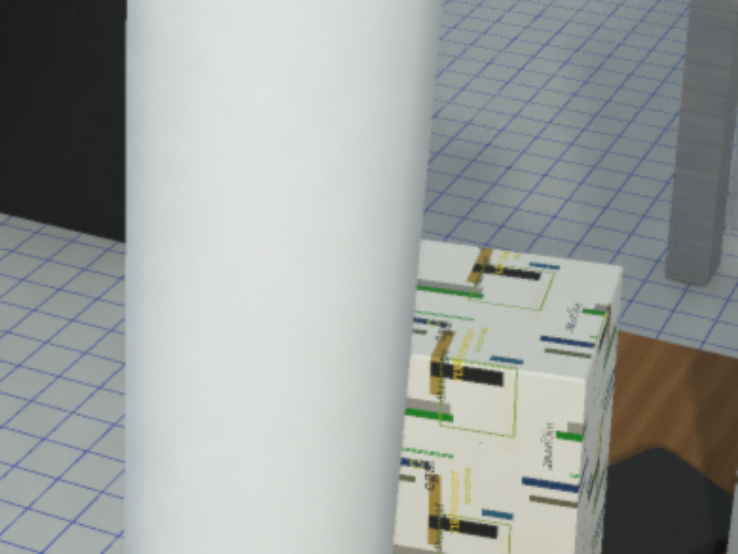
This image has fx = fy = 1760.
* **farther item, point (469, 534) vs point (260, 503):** Point (469, 534).
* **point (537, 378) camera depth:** 52.6cm.
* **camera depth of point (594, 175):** 241.0cm.
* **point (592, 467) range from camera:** 57.5cm.
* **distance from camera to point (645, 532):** 76.5cm.
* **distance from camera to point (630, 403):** 86.5cm.
